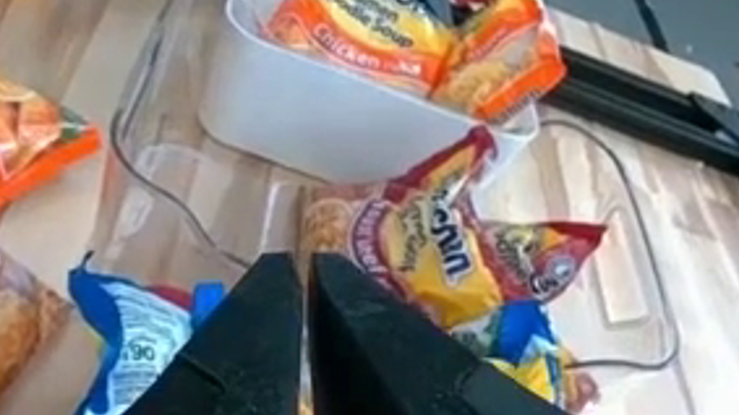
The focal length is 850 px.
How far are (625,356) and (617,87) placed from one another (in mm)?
311

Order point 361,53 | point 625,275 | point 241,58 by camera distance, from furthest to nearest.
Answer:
point 625,275
point 361,53
point 241,58

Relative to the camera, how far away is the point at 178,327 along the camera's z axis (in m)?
0.29

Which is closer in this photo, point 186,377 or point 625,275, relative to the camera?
point 186,377

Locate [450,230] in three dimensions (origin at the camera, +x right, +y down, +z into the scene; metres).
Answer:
(0.035, 0.010, 0.400)

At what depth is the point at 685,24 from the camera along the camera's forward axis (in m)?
3.61

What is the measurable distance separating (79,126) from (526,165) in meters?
0.34

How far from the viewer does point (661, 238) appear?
648mm

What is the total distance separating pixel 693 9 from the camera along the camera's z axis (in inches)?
149.02

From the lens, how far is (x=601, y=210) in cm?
64.3

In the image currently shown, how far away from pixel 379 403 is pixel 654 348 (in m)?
0.51

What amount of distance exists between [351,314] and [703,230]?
64.4 cm

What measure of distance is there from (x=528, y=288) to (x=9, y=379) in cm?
23.6

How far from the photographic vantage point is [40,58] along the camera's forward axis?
1.610 ft

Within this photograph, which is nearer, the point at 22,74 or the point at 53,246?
the point at 53,246

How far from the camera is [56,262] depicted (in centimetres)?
39.4

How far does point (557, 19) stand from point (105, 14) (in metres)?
0.47

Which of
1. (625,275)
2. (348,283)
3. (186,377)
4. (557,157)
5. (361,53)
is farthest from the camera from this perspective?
(557,157)

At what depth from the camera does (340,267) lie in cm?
10.2

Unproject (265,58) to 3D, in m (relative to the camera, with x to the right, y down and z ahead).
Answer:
(-0.058, -0.082, 0.463)

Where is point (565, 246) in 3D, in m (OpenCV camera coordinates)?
(0.096, 0.019, 0.450)

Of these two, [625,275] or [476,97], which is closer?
[476,97]

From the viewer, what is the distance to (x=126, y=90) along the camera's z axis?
0.51 metres
